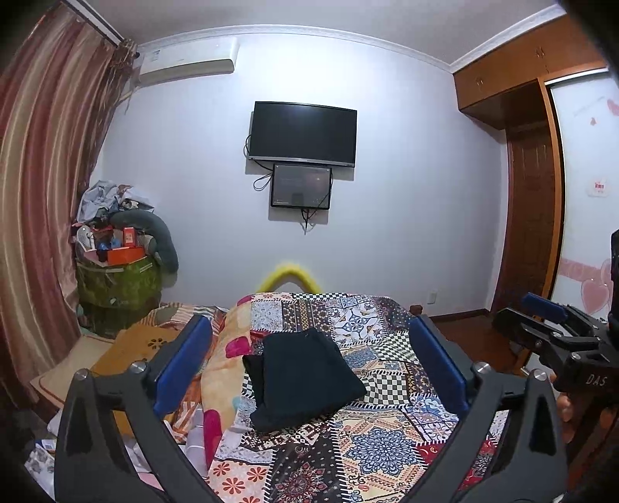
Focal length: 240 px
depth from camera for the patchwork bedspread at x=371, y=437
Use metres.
0.34 metres
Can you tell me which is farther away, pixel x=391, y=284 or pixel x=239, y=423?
pixel x=391, y=284
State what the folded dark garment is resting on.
It is resting on the patchwork cover on the bed.
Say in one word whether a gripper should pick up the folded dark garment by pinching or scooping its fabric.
Pinching
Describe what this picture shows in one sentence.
A bedroom with a patchwork-covered bed, a folded dark garment on it, a wall-mounted screen, and black and blue gripper jaws in the foreground.
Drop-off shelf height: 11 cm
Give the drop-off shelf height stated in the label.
11 cm
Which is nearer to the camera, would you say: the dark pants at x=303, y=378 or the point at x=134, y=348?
the dark pants
